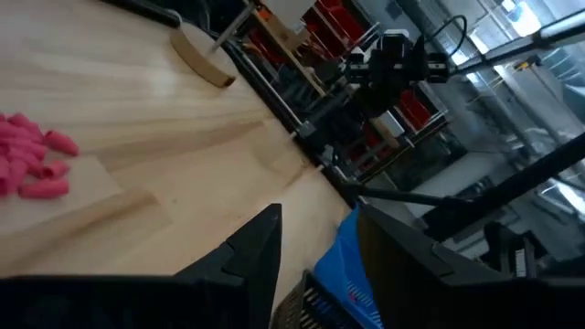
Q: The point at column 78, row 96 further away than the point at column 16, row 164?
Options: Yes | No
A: Yes
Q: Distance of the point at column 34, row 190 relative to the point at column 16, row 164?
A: 1.9 cm
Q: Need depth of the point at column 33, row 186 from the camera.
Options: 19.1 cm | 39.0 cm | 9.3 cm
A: 19.1 cm
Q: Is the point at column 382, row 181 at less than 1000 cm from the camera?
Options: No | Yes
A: Yes
